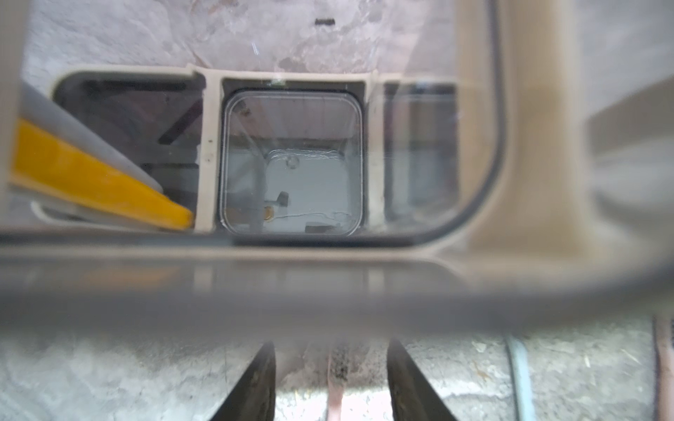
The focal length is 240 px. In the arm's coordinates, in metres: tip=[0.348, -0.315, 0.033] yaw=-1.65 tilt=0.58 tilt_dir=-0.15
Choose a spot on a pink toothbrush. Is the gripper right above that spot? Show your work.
Pink toothbrush: at (334, 395)
Spot straight below the gripper: (329, 330)
Gap right in the image ≈ 0.002 m
Gap up in the image ≈ -0.028 m
Image right, in the arm's axes = (cos(yaw), sin(yaw)) = (cos(-1.65), sin(-1.65)) = (-0.079, -0.997)
Image up, in the arm's axes = (-sin(yaw), cos(yaw)) = (0.997, -0.079)
Move = gap right × image right + gap up × image up = 0.002 × (-0.079, -0.997) + (-0.028) × (0.997, -0.079) = (-0.028, 0.000) m
New position = tip + move = (0.348, -0.315) + (-0.028, 0.000) = (0.320, -0.315) m
Length of the move = √((-0.028)² + 0.000²) = 0.028 m
Lined up (within 0.02 m)? 0.028 ≥ 0.02, so no
